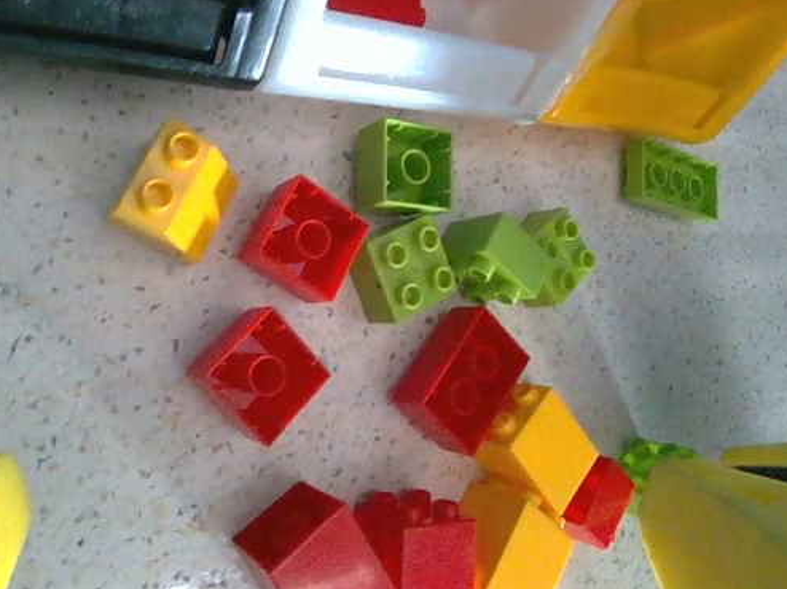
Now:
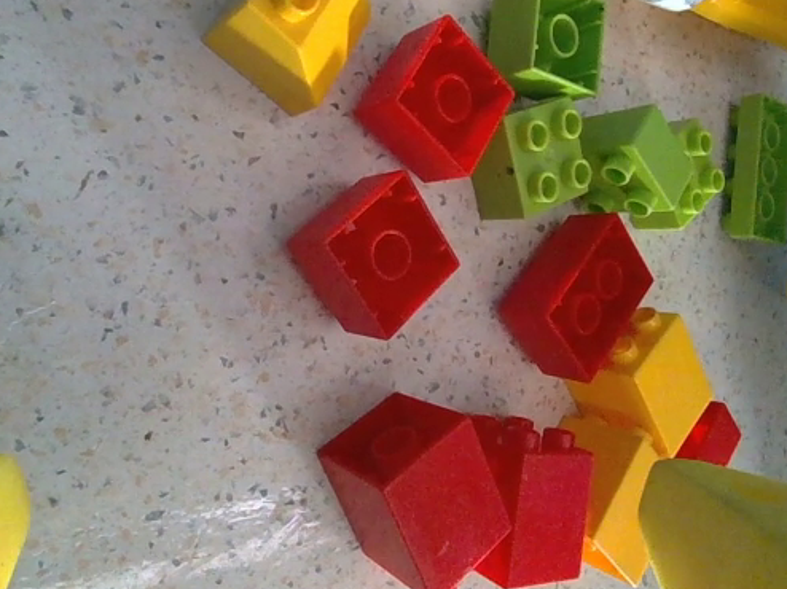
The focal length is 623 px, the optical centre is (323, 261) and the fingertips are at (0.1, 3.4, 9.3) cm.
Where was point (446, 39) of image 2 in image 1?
[302, 192]
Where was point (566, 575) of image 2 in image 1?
out of view
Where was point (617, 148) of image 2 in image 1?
[475, 253]
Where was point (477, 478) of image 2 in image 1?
[358, 555]
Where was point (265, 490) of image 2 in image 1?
[188, 576]
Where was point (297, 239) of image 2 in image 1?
[196, 366]
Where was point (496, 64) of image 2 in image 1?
[361, 195]
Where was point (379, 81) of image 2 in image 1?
[257, 227]
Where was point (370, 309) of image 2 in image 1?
[251, 423]
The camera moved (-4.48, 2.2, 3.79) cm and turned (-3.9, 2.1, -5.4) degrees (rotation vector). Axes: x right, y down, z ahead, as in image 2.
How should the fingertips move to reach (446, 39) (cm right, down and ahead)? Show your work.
In image 1: (302, 192)
Lens distortion: small
With the camera's turn undone = (302, 192) rotated by (3.9, -2.1, 5.4) degrees = (287, 146)
Disparity in x = 287 − 446 = -159 px
Pixels from centre = 287 − 323 = -36 px
Depth = (focal length × move right − pixels from centre × move ahead) ÷ disparity = (623 × (-4.48) − (-36) × 3.79) ÷ (-159) = (-2791.04 − (-136.44)) ÷ (-159) = -2654.6 ÷ (-159) = 16.7 cm
Right of the camera = (x − centre x) × depth ÷ focal length = (446 − 323) × 16.7 ÷ 623 = 3.3 cm
Down from the camera = (y − centre y) × depth ÷ focal length = (39 − 261) × 16.7 ÷ 623 = -6.0 cm
Offset = (right, down, depth) − fingertips = (3.3, -6.0, 16.7) − (0.1, 3.4, 9.3) = (3.2, -9.4, 7.4) cm
If I closed now, would that point be between the fingertips? no
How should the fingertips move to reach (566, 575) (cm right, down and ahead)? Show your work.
In image 1: out of view, so can't triangulate
Depth ≈ 18.0 cm
Right of the camera ≈ 7.1 cm
Down from the camera ≈ 9.2 cm
Offset = (right, down, depth) − fingertips = (7.1, 9.2, 18.0) − (0.1, 3.4, 9.3) = (7.0, 5.8, 8.7) cm
If I closed now, would that point be between the fingertips? no
